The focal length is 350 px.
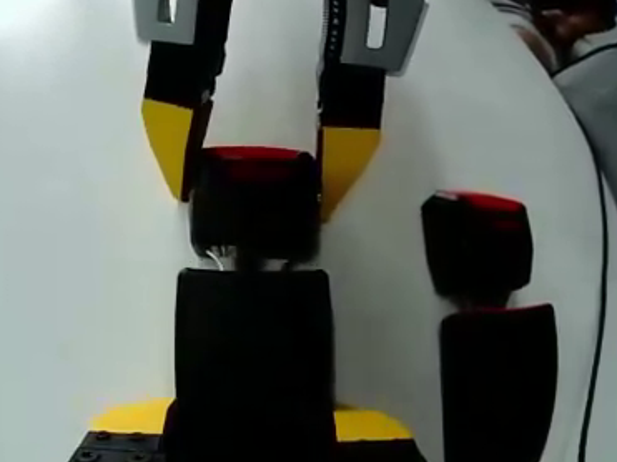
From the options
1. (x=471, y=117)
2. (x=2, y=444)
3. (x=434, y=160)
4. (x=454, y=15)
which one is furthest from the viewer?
(x=454, y=15)

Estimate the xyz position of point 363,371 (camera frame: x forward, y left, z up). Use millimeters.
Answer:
(133, -24, -56)

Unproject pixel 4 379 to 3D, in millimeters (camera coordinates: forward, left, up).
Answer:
(100, 129, -67)

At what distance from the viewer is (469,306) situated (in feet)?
0.501

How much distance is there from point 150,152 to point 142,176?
15mm

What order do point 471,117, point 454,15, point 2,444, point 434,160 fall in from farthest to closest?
point 454,15
point 471,117
point 434,160
point 2,444

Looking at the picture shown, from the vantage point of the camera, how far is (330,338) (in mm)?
107

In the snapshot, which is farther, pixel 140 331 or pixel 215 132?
pixel 215 132

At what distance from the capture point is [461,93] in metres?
0.218

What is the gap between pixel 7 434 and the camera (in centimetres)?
9.0

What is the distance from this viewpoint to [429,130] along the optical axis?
0.195 m

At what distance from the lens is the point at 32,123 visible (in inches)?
6.06

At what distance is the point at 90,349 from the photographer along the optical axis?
0.116 meters

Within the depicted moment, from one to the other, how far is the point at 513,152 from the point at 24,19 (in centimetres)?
41.7

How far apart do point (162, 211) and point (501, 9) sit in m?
0.442

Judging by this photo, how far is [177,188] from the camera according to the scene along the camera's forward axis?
14.2 cm

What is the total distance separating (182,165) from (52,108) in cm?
11.4

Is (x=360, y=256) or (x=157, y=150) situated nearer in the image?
(x=157, y=150)

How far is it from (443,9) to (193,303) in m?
0.341

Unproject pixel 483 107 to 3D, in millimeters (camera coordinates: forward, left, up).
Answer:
(217, -127, 86)

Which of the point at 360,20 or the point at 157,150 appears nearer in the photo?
the point at 360,20

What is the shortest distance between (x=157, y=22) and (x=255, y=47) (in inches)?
4.45

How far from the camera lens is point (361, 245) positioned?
156mm
